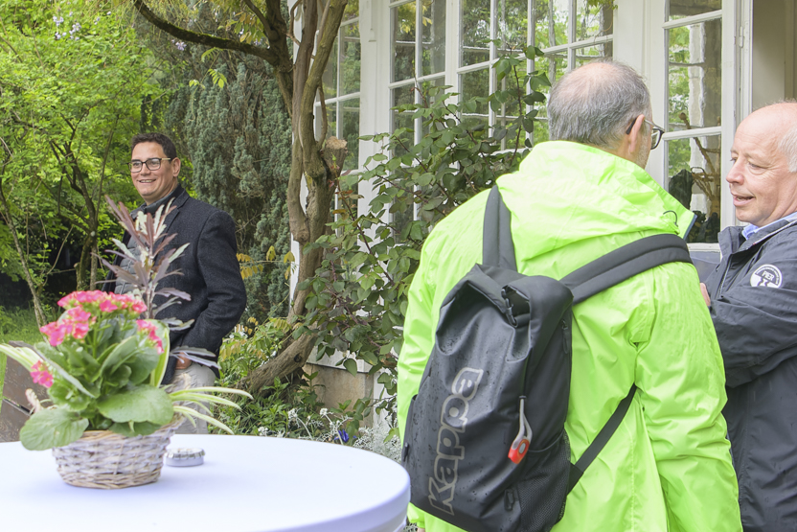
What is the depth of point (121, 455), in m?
1.883
